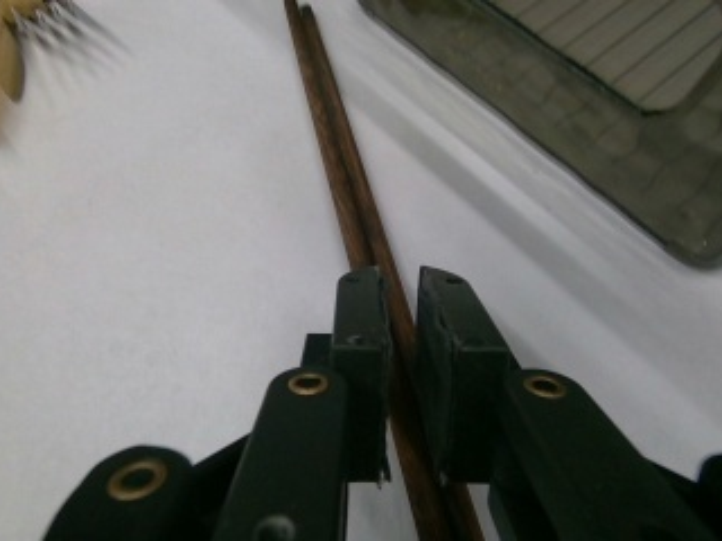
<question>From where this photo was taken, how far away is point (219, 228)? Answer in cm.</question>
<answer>14.3 centimeters</answer>
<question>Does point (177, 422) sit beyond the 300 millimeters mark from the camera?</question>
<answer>Nope</answer>
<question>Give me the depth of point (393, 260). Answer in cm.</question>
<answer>13.5 centimeters</answer>
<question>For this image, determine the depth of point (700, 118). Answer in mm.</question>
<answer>107 millimeters</answer>
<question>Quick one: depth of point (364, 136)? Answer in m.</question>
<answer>0.155 meters</answer>
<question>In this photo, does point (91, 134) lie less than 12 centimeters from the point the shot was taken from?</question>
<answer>Nope</answer>
